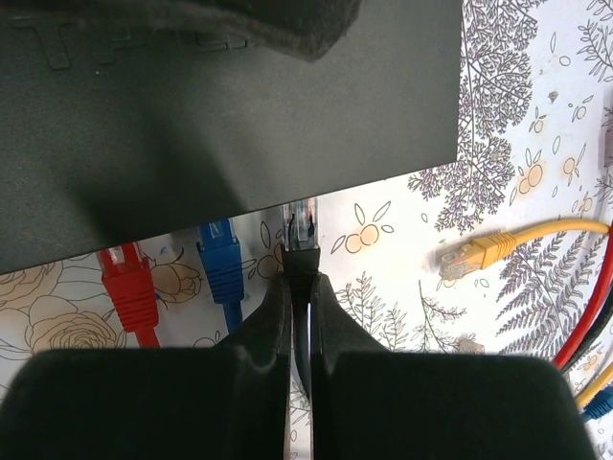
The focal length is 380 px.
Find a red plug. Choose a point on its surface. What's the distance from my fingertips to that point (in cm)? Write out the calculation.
Where the fingertips would meet: pixel (303, 282), depth ≈ 14.9 cm
Red plug: pixel (126, 272), depth ≈ 11.5 cm
Ahead = object depth - fingertip depth = 11.5 - 14.9 = -3.4 cm
Right of the fingertips ≈ -5.4 cm
Down from the fingertips ≈ -0.7 cm
Distance = √(ahead² + right² + down²) = √((-3.4)² + (-5.4)² + (-0.7)²) = 6.4 cm
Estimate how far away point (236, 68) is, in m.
0.097
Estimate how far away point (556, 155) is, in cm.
18.9
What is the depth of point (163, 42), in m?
0.089
